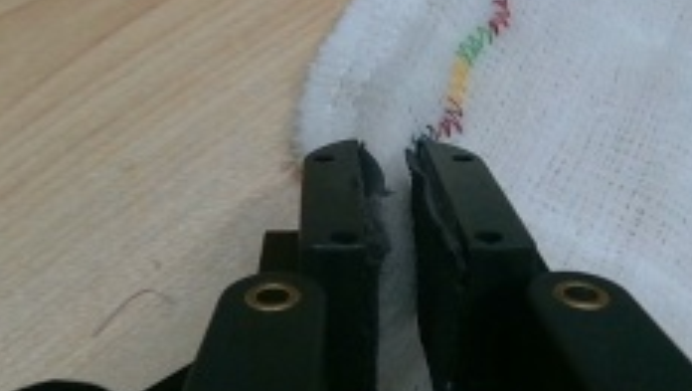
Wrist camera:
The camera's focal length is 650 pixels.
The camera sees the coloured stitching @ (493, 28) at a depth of 139 millimeters.
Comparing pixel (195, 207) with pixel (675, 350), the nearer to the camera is pixel (675, 350).
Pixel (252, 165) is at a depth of 118 millimeters.
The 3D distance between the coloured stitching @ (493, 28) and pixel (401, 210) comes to 57 millimeters.
